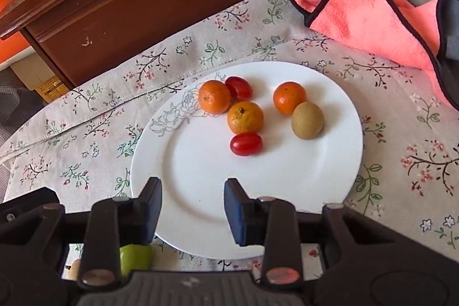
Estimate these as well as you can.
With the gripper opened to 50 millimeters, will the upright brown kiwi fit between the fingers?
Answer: yes
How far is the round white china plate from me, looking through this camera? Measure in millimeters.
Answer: approximately 211 millimeters
